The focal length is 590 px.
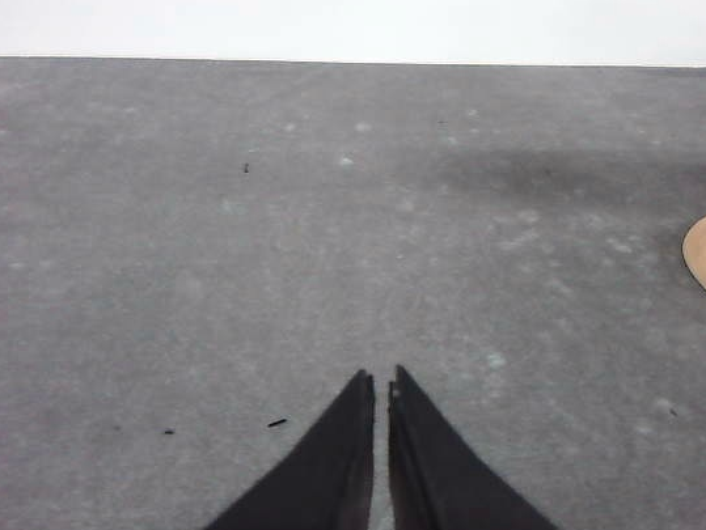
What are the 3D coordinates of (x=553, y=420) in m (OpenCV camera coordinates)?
(0.089, 0.069, 0.262)

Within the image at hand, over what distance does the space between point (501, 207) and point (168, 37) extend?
0.46 meters

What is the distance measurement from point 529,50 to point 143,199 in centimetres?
49.9

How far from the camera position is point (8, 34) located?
2.205 ft

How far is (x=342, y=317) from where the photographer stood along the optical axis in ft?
1.05

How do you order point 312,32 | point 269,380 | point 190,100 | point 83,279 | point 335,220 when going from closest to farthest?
1. point 269,380
2. point 83,279
3. point 335,220
4. point 190,100
5. point 312,32

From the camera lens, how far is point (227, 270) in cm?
35.2

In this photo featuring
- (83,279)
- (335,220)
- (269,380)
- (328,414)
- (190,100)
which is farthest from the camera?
(190,100)

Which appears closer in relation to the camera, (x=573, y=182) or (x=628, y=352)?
(x=628, y=352)

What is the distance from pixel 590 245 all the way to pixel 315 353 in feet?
0.66

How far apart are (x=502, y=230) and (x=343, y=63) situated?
390 mm

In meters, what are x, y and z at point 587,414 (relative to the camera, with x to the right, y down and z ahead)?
(0.105, 0.067, 0.265)

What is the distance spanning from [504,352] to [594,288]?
0.08m

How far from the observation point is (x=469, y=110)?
57.7 centimetres

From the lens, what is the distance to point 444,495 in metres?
0.08

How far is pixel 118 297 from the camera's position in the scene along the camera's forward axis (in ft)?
1.09

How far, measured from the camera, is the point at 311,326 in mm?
312

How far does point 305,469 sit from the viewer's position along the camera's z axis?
8.8 cm

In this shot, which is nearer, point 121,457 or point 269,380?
point 121,457

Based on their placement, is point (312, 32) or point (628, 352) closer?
point (628, 352)

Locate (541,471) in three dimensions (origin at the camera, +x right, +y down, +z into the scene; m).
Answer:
(0.076, 0.083, 0.241)

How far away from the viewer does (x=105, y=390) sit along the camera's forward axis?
27.6 centimetres

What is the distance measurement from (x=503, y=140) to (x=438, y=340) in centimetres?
27.6
